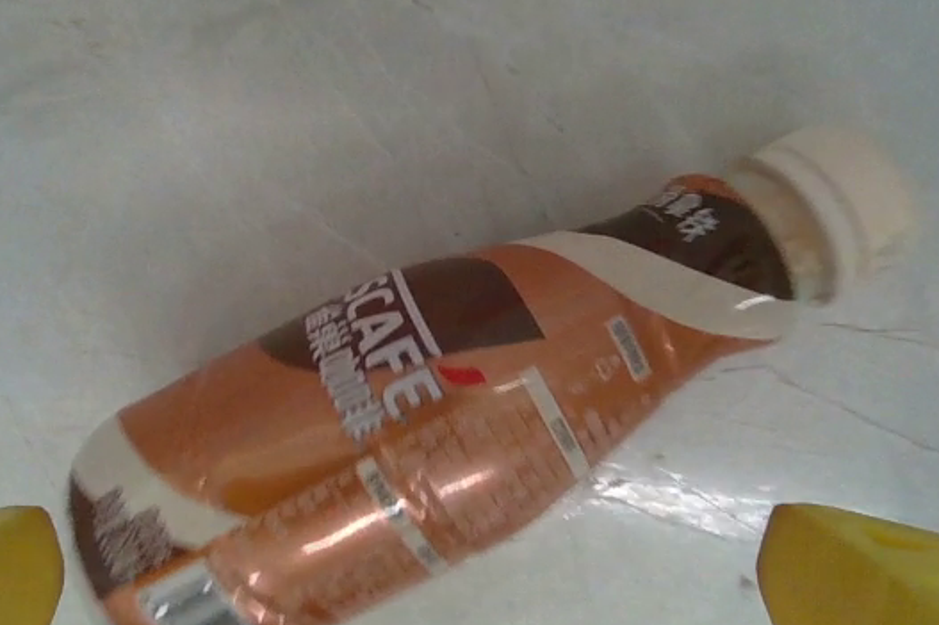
From the camera's view, is it untrue that the coffee bottle at x=432, y=421 is not to the right of the cream cap at x=825, y=198?
no
To carry something from the coffee bottle at x=432, y=421 over to the cream cap at x=825, y=198, which direction in the camera image does the arm travel, right or left?
right
